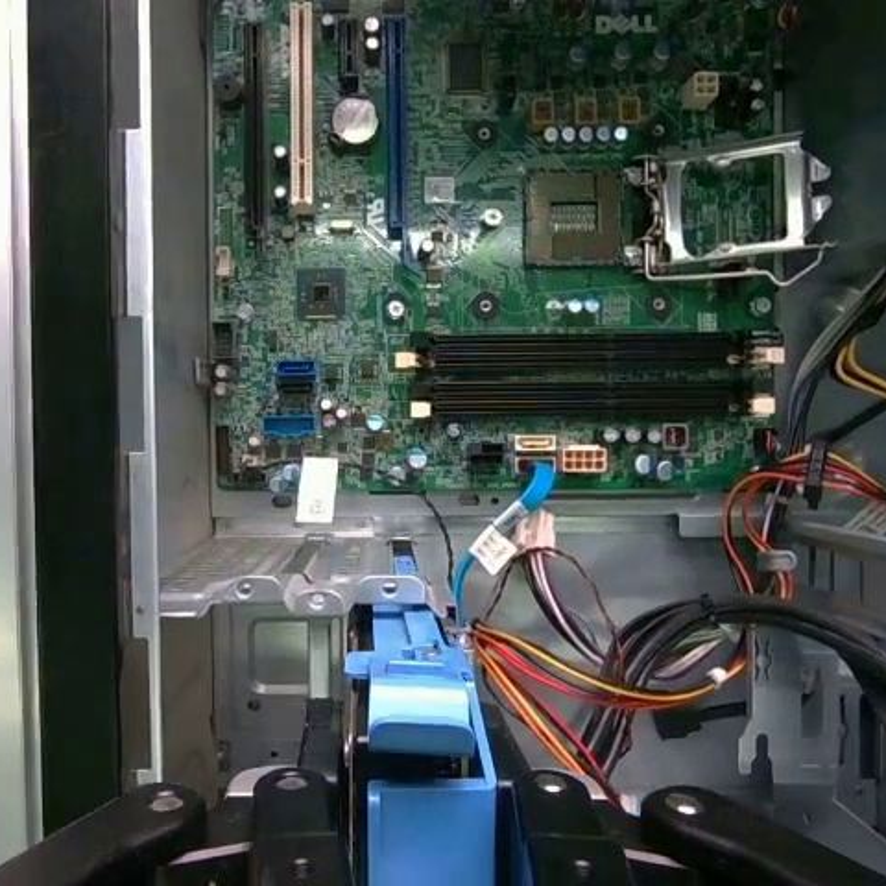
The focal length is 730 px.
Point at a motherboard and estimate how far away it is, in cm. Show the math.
Location: (453, 309)
Edges: (212, 243), (740, 247)
Span in the image = √((740 - 212)² + (247 - 243)²) = 528 px
Actual span ≈ 22.2 cm
Distance = focal length × actual span / span in the image = 730 × 22.2 / 528 = 30.7 cm
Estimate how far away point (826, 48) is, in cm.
28.7
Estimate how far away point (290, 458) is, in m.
0.32
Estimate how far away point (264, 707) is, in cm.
33.9
